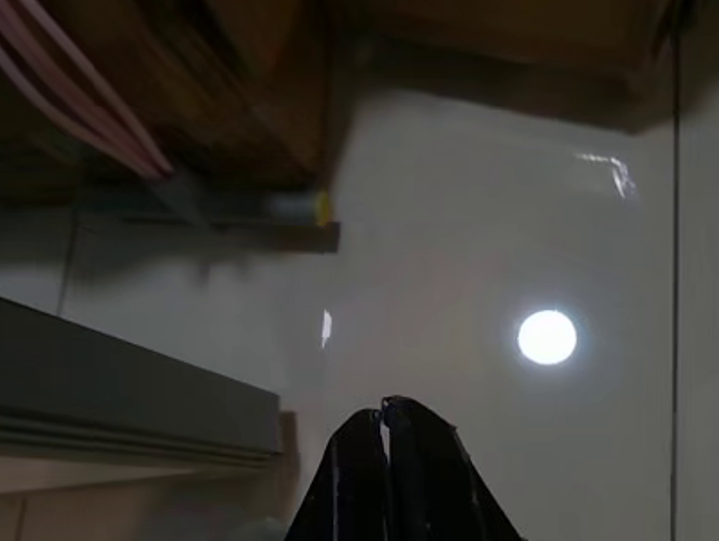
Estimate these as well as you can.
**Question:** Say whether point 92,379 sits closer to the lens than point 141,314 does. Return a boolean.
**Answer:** true

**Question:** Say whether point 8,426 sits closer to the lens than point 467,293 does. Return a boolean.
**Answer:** true

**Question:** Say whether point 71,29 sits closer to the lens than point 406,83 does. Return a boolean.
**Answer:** true

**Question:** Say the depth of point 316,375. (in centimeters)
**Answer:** 64.8 cm

